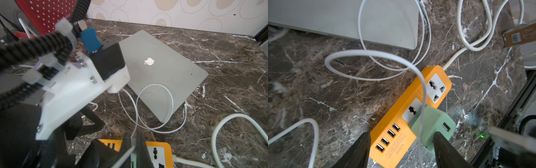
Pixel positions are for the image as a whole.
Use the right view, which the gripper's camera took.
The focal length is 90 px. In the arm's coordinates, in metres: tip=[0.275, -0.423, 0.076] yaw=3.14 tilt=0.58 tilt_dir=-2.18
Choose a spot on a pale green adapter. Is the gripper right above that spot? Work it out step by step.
Pale green adapter: pixel (431, 125)
Going straight down, the gripper lands at: (391, 124)
Offset right in the image ~ 0.034 m
Offset up in the image ~ 0.008 m
Image right, in the arm's axes = (cos(yaw), sin(yaw)) = (cos(3.14), sin(3.14)) = (-1.000, 0.002)
Image up, in the arm's axes = (-sin(yaw), cos(yaw)) = (-0.002, -1.000)
Move = offset right * image right + offset up * image up = 0.034 * (-1.000, 0.002) + 0.008 * (-0.002, -1.000) = (-0.034, -0.008) m
Target = tip + move = (0.275, -0.423) + (-0.034, -0.008) = (0.241, -0.431) m
Length of the move = sqrt((-0.034)**2 + (-0.008)**2) = 0.035 m
Lined up (within 0.02 m)? 0.035 >= 0.02, so no
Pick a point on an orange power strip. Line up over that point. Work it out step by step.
Orange power strip: pixel (424, 73)
Going straight down, the gripper lands at: (391, 124)
Offset right in the image ~ 0.059 m
Offset up in the image ~ 0.066 m
Image right, in the arm's axes = (cos(yaw), sin(yaw)) = (cos(3.14), sin(3.14)) = (-1.000, 0.002)
Image up, in the arm's axes = (-sin(yaw), cos(yaw)) = (-0.002, -1.000)
Move = offset right * image right + offset up * image up = 0.059 * (-1.000, 0.002) + 0.066 * (-0.002, -1.000) = (-0.059, -0.066) m
Target = tip + move = (0.275, -0.423) + (-0.059, -0.066) = (0.216, -0.489) m
Length of the move = sqrt((-0.059)**2 + (-0.066)**2) = 0.089 m
Lined up already (within 0.02 m)? 0.089 >= 0.02, so no
